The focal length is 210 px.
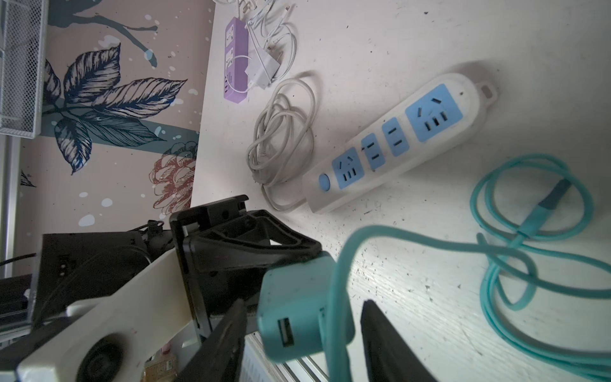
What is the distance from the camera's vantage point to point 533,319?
151 millimetres

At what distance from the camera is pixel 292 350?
3.50 inches

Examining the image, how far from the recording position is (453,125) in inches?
6.56

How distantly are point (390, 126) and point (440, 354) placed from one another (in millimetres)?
196

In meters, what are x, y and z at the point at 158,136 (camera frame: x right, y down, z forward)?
(-0.445, -0.147, 0.654)

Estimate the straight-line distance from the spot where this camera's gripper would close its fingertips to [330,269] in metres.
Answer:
0.02

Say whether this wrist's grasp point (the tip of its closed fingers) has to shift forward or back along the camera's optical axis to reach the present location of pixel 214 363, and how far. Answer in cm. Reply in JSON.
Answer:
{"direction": "back", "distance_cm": 3.2}

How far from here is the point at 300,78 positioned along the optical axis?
342mm

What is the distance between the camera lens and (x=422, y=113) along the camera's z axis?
0.18 meters

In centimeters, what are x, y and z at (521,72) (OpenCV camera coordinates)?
(16.4, -8.2, 16.2)

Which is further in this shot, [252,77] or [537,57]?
[252,77]

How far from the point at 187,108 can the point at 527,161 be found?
78.9 cm

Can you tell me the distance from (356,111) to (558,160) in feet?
0.58

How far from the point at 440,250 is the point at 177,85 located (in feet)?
2.54

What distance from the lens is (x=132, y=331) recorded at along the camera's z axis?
0.11 meters

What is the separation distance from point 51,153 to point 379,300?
77.4cm

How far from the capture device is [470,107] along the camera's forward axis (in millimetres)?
160

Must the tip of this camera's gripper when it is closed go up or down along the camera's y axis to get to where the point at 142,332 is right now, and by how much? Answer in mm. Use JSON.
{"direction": "down", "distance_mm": 21}

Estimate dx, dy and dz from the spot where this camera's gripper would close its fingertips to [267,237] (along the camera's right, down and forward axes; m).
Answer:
(-0.029, -0.014, 0.075)

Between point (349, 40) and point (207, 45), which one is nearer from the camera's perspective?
point (349, 40)

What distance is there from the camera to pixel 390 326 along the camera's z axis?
7.6 centimetres

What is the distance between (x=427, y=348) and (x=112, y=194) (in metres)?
0.79

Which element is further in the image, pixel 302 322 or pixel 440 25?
pixel 440 25

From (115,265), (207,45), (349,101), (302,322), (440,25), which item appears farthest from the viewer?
(207,45)

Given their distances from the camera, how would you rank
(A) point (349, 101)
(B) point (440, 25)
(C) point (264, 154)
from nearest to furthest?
(B) point (440, 25), (A) point (349, 101), (C) point (264, 154)

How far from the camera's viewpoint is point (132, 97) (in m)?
0.59

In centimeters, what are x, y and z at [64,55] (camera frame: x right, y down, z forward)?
(-56.2, -29.0, 50.1)
